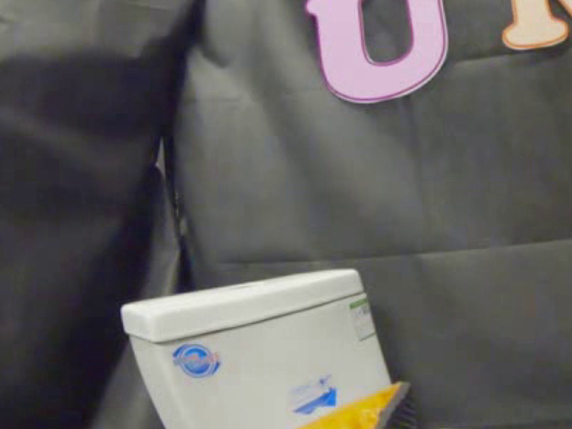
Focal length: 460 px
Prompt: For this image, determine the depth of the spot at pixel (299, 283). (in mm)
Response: About 646 mm.

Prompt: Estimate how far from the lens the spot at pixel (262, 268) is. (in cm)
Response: About 94.8 cm.

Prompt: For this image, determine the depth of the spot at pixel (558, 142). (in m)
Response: About 0.654 m.

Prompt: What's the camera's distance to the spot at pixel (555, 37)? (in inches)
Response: About 24.9 in.

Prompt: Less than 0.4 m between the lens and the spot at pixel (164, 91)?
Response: No.

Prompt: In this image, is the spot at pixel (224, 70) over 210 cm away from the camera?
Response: No.

